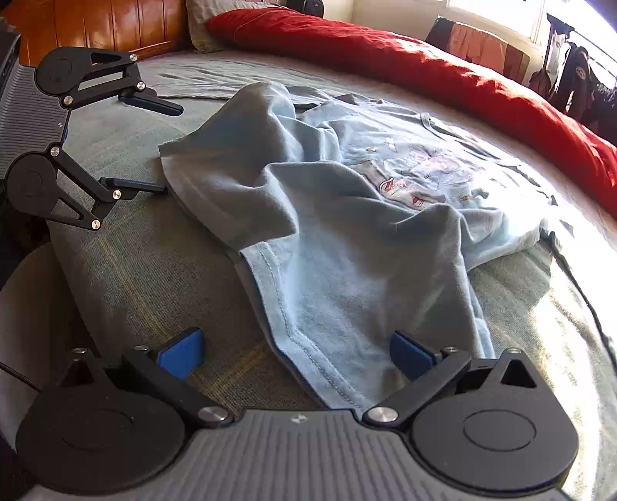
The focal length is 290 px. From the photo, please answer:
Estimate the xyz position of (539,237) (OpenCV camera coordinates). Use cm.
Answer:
(23.8, -2.7, 21.2)

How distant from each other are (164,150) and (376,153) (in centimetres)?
22.1

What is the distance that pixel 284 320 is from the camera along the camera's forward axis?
0.460ft

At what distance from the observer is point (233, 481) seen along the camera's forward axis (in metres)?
0.038

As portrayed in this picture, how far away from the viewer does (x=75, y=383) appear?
0.200 feet

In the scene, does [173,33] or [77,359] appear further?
[173,33]

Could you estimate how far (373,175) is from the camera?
0.253 metres

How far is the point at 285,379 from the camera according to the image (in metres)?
0.132

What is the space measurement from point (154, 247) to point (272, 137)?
0.123 metres

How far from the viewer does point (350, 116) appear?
0.355 meters

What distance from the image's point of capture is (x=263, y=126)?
212 millimetres

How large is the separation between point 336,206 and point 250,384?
0.135 metres

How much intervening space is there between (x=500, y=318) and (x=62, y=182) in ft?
1.365

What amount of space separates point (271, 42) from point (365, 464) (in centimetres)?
108.1

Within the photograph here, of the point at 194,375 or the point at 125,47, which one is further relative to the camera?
the point at 125,47

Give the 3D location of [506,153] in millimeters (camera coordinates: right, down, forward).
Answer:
(412, -221, 430)

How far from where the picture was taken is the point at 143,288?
156mm

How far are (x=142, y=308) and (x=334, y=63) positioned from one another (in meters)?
0.843

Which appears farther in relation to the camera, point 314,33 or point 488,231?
point 314,33

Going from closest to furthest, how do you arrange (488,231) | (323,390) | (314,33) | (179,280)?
(323,390) → (179,280) → (488,231) → (314,33)

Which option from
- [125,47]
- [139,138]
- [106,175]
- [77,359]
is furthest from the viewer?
[125,47]

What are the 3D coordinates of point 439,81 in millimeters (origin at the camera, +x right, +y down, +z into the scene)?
(354, -466, 557)

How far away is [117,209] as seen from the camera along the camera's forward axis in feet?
0.646
